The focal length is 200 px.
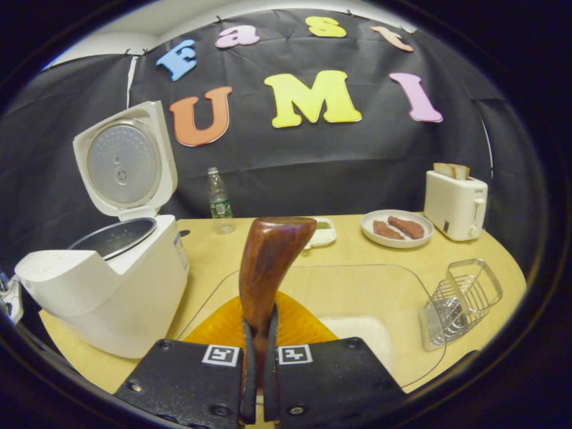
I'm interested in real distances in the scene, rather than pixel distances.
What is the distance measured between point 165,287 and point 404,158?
0.842 meters

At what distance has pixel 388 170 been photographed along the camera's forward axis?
652mm

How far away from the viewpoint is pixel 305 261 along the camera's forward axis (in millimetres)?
395

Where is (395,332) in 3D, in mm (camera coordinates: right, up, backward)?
(159, -177, -181)

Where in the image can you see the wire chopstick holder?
(462, 301)

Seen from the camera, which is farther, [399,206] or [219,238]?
[399,206]

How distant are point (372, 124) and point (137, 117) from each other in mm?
742

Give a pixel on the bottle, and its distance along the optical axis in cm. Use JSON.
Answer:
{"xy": [219, 199], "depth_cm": 52.7}

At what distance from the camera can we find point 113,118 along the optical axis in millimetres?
194

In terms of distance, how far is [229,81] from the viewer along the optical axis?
2.015 ft

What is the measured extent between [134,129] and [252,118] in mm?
540

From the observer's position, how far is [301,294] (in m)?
0.295

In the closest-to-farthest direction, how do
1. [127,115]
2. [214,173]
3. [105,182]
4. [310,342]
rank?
[310,342], [127,115], [105,182], [214,173]

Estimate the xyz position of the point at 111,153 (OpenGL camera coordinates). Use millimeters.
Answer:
(-324, 138, -230)

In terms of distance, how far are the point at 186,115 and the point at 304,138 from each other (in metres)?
0.522

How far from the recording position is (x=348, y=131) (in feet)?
2.107

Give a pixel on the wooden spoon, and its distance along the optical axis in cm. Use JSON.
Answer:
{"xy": [269, 262], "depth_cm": 8.3}

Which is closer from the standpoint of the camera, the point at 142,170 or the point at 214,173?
the point at 142,170

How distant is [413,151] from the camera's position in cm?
60.3

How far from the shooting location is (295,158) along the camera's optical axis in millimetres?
700
